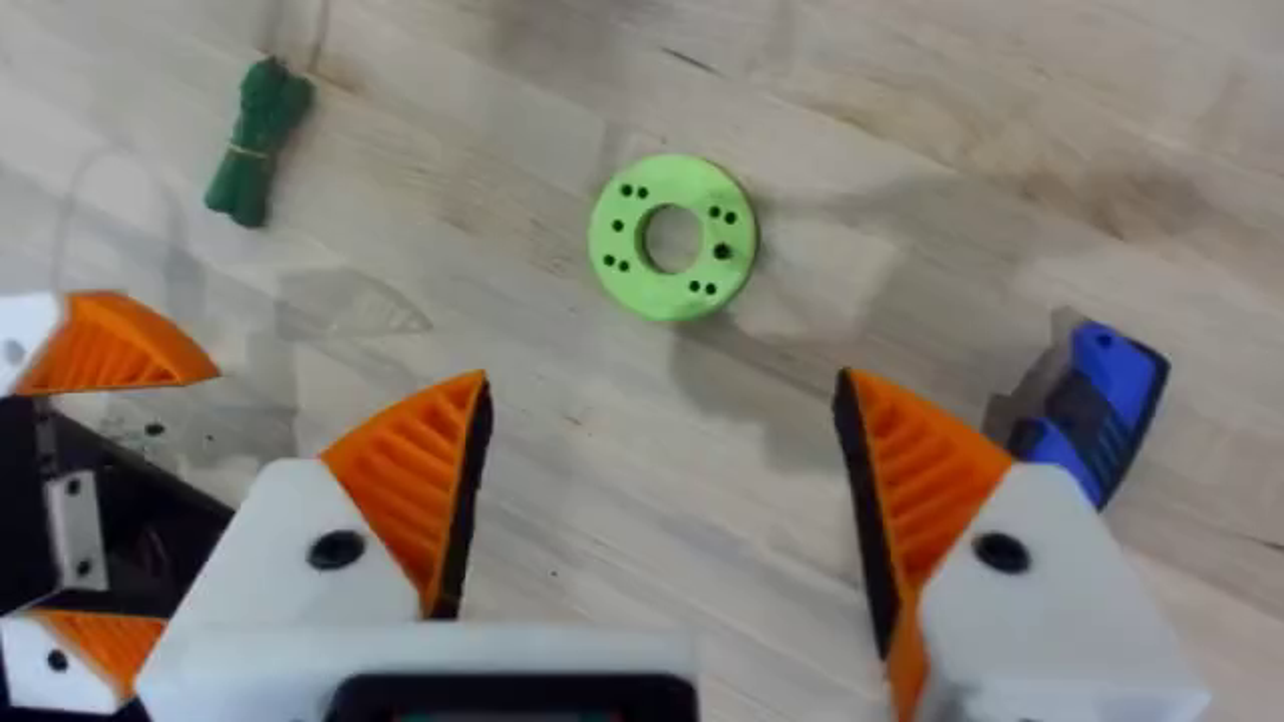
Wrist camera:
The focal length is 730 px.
- Determine the physical width of the green disc. (in m) Roughly is fine. Tell me briefly.
- Probably around 0.09 metres.
